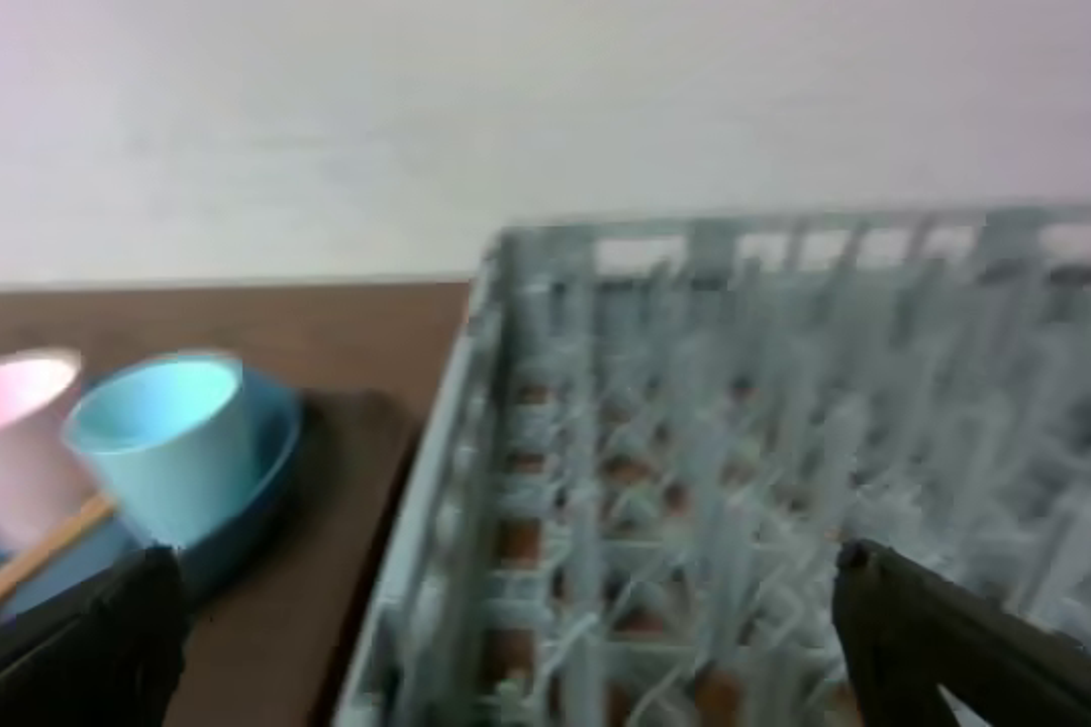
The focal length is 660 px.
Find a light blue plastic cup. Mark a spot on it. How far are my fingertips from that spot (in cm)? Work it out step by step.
Where the fingertips would meet: pixel (493, 601), depth ≈ 9.5 cm
Light blue plastic cup: pixel (170, 491), depth ≈ 28.2 cm
Forward = object depth - fingertip depth = 28.2 - 9.5 = 18.7 cm
Right of the fingertips ≈ -14.0 cm
Down from the fingertips ≈ 2.2 cm
Straight-line distance = sqrt(forward^2 + right^2 + down^2) = sqrt(18.7^2 + (-14.0)^2 + 2.2^2) = 23.5 cm
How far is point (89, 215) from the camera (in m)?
0.648
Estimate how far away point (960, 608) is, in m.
0.073
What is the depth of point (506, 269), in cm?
43.8
